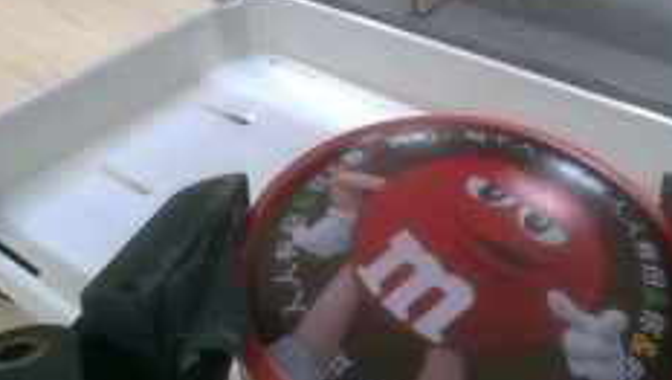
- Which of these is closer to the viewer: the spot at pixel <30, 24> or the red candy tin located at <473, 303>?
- the red candy tin located at <473, 303>
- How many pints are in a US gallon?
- There are 8 US pints in a US gallon.
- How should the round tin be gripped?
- Grip it gently but firmly by its opposite sides so it doesn't slip or dent.
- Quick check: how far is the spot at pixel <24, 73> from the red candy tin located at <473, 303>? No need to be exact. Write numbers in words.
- forty-five centimetres
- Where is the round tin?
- In the white tray
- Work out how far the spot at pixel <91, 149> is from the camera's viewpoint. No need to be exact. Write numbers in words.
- thirty-two centimetres
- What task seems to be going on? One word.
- Grasping
